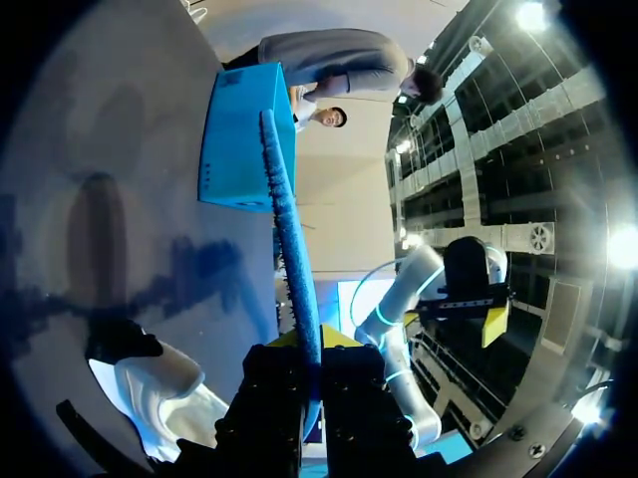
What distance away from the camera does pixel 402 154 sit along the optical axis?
6.339 metres

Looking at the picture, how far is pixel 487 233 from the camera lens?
135.85 inches

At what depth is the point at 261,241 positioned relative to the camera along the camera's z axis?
0.798 metres

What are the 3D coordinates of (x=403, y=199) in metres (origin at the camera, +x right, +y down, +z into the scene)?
(2.805, -1.436, 6.377)

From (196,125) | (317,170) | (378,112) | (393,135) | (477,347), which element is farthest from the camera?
(393,135)

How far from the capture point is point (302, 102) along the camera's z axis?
55.42 inches

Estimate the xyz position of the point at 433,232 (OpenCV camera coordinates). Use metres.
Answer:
(3.280, -0.315, 5.328)

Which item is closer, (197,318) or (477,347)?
(197,318)

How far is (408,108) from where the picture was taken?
5303 millimetres

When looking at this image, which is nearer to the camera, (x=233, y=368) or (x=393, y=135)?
(x=233, y=368)

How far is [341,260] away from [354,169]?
115.5cm

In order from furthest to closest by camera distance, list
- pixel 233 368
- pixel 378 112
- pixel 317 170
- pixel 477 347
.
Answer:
1. pixel 477 347
2. pixel 317 170
3. pixel 378 112
4. pixel 233 368

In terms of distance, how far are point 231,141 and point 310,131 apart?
2312 millimetres

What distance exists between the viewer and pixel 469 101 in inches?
123.60

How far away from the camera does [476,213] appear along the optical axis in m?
3.752

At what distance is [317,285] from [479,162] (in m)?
4.500

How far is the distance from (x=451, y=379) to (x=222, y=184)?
22.029 feet

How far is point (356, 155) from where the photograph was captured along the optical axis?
256.2 centimetres

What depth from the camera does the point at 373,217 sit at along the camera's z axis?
2447 millimetres

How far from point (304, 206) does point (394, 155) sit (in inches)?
215.29

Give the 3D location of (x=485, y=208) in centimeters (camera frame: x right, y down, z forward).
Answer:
(370.8, -77.1, 349.2)

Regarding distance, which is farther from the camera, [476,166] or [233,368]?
[476,166]

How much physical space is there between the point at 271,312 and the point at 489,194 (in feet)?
15.822
